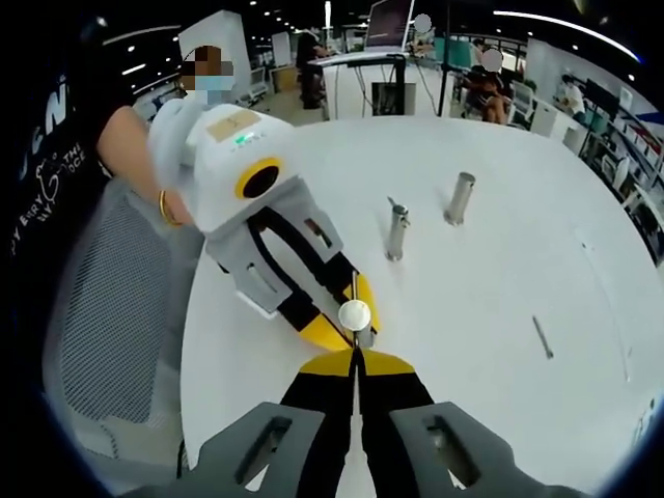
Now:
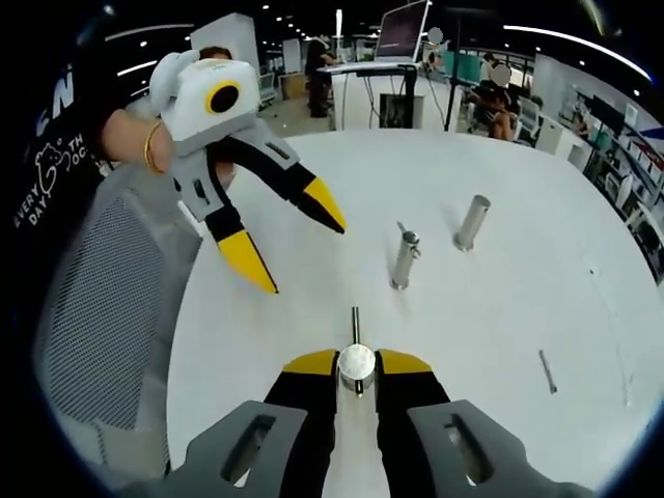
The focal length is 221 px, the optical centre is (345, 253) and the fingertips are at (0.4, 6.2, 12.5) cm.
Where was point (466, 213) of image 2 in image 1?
[454, 189]
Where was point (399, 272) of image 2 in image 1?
[393, 243]
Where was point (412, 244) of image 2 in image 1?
[402, 215]
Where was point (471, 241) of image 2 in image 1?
[461, 215]
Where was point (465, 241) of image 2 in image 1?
[455, 216]
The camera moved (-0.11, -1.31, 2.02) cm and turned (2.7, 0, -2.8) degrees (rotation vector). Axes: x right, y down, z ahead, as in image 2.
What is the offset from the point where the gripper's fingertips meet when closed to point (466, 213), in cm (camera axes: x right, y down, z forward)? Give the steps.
In image 1: (454, 189)
Lens distortion: too large to triangulate
Depth ~ 20.5 cm
Right of the camera ~ 12.7 cm
Down from the camera ~ -4.2 cm
From the fingertips = (right, down, depth) - fingertips = (12.7, -4.2, 20.5) - (0.4, 6.2, 12.5) = (12.3, -10.4, 8.0) cm
Between the fingers? no
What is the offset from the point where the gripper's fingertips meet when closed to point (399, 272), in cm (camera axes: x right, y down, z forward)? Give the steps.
In image 1: (393, 243)
Lens distortion: too large to triangulate
Depth ~ 18.3 cm
Right of the camera = (x - centre x) * depth / focal length = (399 - 345) * 18.3 / 221 = 4.5 cm
Down from the camera = (y - centre y) * depth / focal length = (272 - 253) * 18.3 / 221 = 1.6 cm
From the fingertips = (right, down, depth) - fingertips = (4.5, 1.6, 18.3) - (0.4, 6.2, 12.5) = (4.1, -4.6, 5.8) cm
Between the fingers? no
